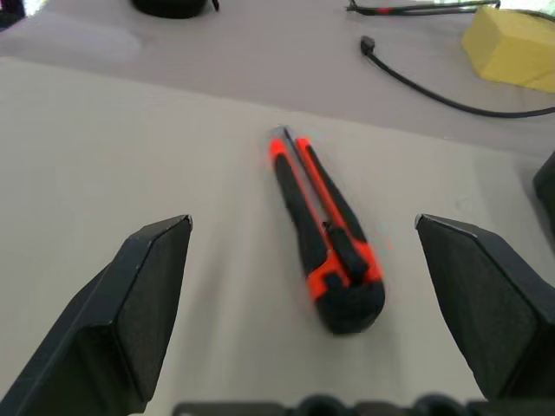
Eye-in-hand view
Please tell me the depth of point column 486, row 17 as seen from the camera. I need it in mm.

I'd estimate 406mm.

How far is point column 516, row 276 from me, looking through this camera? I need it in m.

Looks like 0.07m.

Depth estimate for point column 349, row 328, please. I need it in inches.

I'd say 6in.

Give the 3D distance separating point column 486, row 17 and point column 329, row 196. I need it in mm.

Roughly 372mm.

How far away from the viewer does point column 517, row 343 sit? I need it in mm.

Point column 517, row 343 sits about 62mm away.

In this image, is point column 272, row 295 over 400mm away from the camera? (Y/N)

N

